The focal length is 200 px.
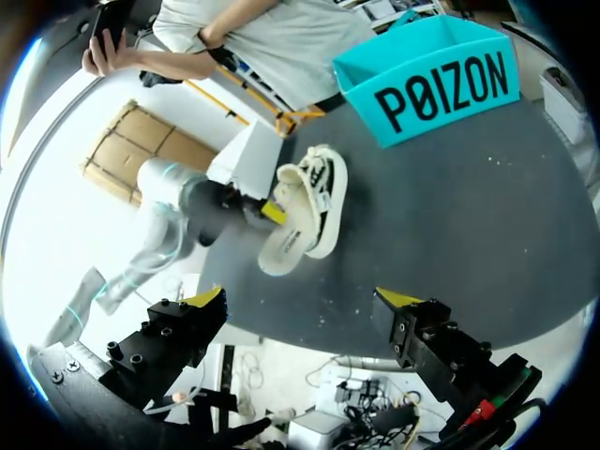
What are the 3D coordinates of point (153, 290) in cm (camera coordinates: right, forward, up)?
(-111.5, 114.7, -52.2)

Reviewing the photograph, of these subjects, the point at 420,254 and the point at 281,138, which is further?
the point at 281,138

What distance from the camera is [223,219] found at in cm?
32.4

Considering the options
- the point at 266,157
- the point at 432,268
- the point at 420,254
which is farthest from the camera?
the point at 266,157

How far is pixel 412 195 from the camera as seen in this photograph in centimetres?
29.3

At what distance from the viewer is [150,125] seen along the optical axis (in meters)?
1.233

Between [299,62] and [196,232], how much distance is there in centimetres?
56.6

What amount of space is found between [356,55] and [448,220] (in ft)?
1.630

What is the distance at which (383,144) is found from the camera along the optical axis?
0.368m

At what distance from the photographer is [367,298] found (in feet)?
0.906

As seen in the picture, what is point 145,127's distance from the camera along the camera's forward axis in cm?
119.5

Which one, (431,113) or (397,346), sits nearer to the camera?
(397,346)

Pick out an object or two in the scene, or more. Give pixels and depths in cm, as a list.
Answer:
- shoe (304, 211): 36.7 cm

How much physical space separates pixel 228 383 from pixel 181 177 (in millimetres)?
1930

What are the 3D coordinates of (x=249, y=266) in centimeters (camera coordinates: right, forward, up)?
(-13.6, 52.6, -12.4)

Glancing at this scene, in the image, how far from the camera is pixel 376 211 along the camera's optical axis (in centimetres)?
33.4

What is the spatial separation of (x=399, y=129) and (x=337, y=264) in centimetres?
29.0

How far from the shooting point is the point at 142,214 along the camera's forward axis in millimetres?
322
